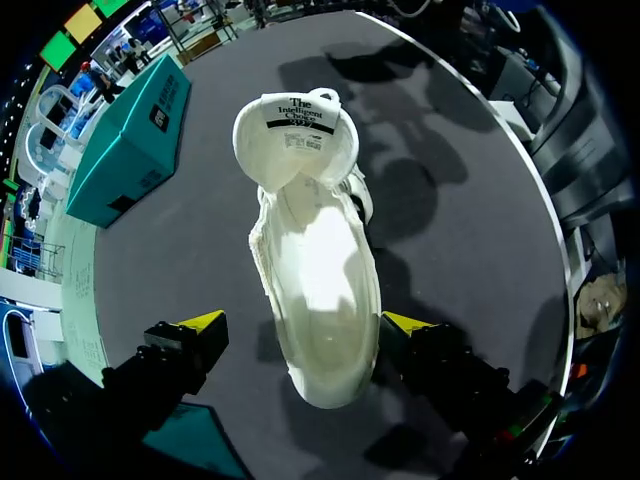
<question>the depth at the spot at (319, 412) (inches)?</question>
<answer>The camera is 7.5 in from the spot at (319, 412).</answer>
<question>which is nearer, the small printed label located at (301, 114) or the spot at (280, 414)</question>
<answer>It's the small printed label located at (301, 114).</answer>
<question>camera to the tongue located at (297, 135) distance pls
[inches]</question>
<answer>It's roughly 4.3 in from the lens.</answer>
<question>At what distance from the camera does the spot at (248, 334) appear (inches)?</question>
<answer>Maybe 9.0 in.</answer>
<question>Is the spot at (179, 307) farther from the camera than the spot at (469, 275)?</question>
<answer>Yes</answer>
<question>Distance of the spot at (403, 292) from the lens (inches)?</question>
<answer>I'd estimate 8.2 in.</answer>
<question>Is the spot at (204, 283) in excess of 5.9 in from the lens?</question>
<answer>Yes</answer>
